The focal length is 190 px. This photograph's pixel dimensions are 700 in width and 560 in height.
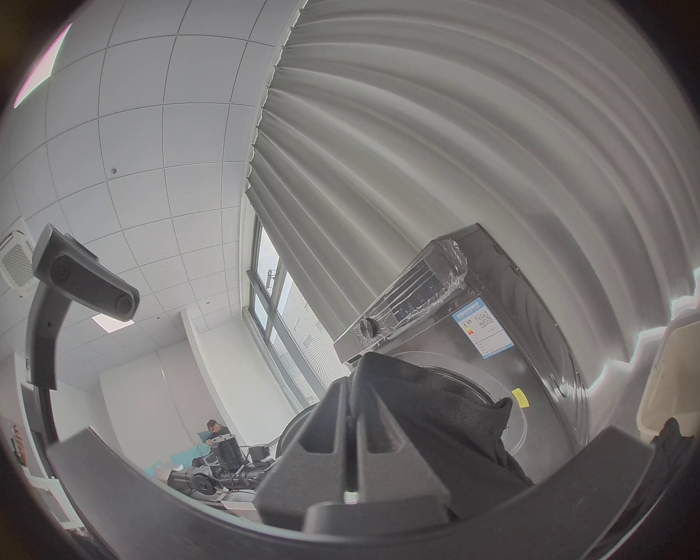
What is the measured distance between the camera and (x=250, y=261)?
3.015m

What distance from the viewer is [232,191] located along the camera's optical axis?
1.890 metres

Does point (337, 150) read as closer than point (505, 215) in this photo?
No

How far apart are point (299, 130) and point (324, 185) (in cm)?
46.8

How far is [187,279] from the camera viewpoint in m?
2.297

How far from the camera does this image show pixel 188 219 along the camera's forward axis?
1.723 metres

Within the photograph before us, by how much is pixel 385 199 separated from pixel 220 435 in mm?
4101

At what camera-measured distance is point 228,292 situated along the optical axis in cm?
319.3

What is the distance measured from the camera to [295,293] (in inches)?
93.37

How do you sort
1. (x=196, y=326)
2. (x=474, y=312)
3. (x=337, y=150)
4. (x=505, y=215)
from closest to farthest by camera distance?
(x=474, y=312), (x=505, y=215), (x=337, y=150), (x=196, y=326)

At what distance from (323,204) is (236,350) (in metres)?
3.864

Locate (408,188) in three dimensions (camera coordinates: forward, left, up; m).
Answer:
(0.765, -0.252, 0.401)

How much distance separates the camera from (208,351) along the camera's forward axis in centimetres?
323.3

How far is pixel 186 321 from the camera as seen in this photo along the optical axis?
8.647ft

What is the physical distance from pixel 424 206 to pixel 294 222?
0.957m

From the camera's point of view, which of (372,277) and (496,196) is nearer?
(496,196)

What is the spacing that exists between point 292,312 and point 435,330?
2.466m

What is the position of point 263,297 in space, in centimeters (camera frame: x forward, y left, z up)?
(299.6, 146.3, -29.2)

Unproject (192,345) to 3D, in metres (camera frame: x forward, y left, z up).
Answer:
(2.481, 2.630, -1.086)

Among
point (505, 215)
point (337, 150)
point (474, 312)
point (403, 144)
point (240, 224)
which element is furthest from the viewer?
point (240, 224)

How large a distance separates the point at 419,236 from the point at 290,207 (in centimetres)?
104.1

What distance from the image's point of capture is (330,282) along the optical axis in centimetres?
130.3
